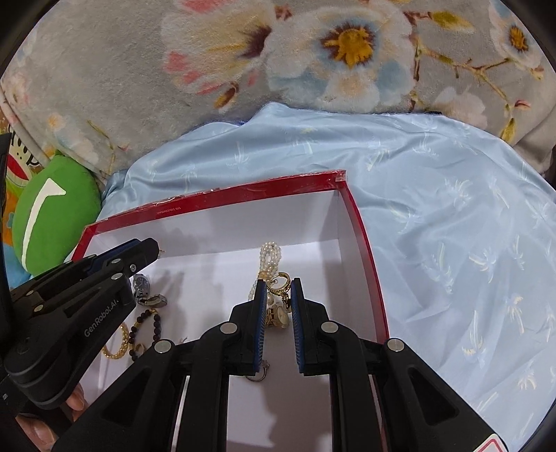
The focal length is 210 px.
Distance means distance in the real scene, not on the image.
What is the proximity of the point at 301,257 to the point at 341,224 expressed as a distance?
60 mm

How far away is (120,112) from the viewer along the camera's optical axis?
0.879 feet

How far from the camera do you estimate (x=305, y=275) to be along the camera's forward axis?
209 mm

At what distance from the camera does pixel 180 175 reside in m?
0.30

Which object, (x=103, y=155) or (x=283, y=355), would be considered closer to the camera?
(x=283, y=355)

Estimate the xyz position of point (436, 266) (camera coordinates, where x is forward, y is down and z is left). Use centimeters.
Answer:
(17.0, 3.3, -15.6)

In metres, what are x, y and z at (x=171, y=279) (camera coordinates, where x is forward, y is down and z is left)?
(0.239, 0.056, 0.133)

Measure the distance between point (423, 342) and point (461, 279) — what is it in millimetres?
78

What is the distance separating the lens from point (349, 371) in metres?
0.05

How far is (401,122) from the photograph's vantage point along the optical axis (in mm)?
255

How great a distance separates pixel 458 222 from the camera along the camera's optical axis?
18.0 cm

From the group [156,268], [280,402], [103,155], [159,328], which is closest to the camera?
[280,402]

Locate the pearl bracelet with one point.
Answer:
[269,255]

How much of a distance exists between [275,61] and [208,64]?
0.09 metres

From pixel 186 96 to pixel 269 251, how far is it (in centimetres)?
28.0

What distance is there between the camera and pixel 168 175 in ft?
1.03

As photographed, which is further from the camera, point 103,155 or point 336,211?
point 103,155

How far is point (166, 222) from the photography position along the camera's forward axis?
20.3 centimetres
